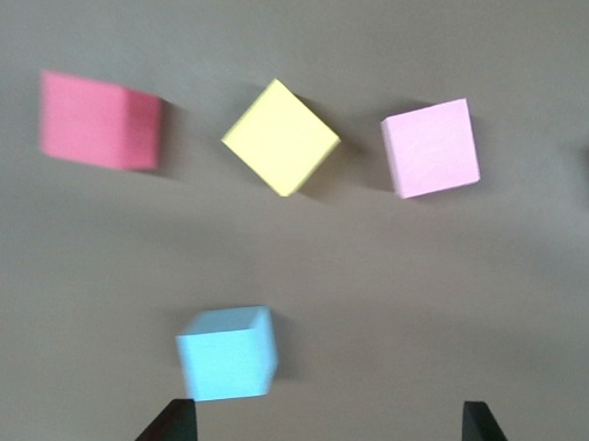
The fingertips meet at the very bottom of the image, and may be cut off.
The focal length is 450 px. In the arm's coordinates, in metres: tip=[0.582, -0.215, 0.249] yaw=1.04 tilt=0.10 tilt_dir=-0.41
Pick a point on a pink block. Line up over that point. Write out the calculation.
Pink block: pixel (430, 143)
Spot straight below the gripper: (343, 272)
Offset right in the image ≈ 0.070 m
Offset up in the image ≈ 0.110 m
Image right, in the arm's axes = (cos(yaw), sin(yaw)) = (cos(1.04), sin(1.04)) = (0.506, 0.862)
Image up, in the arm's axes = (-sin(yaw), cos(yaw)) = (-0.862, 0.506)
Move = offset right × image right + offset up × image up = 0.070 × (0.506, 0.862) + 0.110 × (-0.862, 0.506) = (-0.059, 0.116) m
Target = tip + move = (0.582, -0.215) + (-0.059, 0.116) = (0.523, -0.099) m
Distance to move = √((-0.059)² + 0.116²) = 0.130 m
Lined up before moving (within 0.02 m)? 0.130 ≥ 0.02, so no
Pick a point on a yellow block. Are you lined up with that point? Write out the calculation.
Yellow block: pixel (277, 137)
Spot straight below the gripper: (343, 272)
Offset right in the image ≈ -0.043 m
Offset up in the image ≈ 0.117 m
Image right, in the arm's axes = (cos(yaw), sin(yaw)) = (cos(1.04), sin(1.04)) = (0.506, 0.862)
Image up, in the arm's axes = (-sin(yaw), cos(yaw)) = (-0.862, 0.506)
Move = offset right × image right + offset up × image up = -0.043 × (0.506, 0.862) + 0.117 × (-0.862, 0.506) = (-0.123, 0.022) m
Target = tip + move = (0.582, -0.215) + (-0.123, 0.022) = (0.459, -0.193) m
Distance to move = √((-0.123)² + 0.022²) = 0.125 m
Lined up (within 0.02 m)? 0.125 ≥ 0.02, so no
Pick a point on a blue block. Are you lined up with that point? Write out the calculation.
Blue block: pixel (226, 347)
Spot straight below the gripper: (343, 272)
Offset right in the image ≈ -0.096 m
Offset up in the image ≈ -0.048 m
Image right, in the arm's axes = (cos(yaw), sin(yaw)) = (cos(1.04), sin(1.04)) = (0.506, 0.862)
Image up, in the arm's axes = (-sin(yaw), cos(yaw)) = (-0.862, 0.506)
Move = offset right × image right + offset up × image up = -0.096 × (0.506, 0.862) + (-0.048) × (-0.862, 0.506) = (-0.007, -0.107) m
Target = tip + move = (0.582, -0.215) + (-0.007, -0.107) = (0.575, -0.322) m
Distance to move = √((-0.007)² + (-0.107)²) = 0.107 m
Lined up (within 0.02 m)? 0.107 ≥ 0.02, so no
